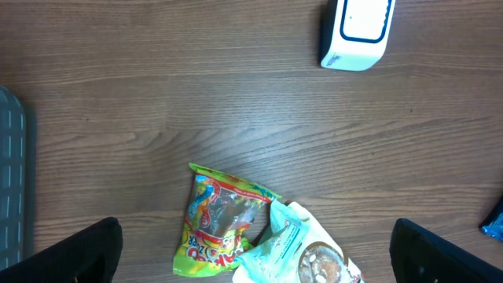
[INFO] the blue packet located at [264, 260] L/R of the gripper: right
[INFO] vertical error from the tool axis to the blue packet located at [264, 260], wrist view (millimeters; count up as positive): -222
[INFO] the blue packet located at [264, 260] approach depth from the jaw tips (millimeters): 167
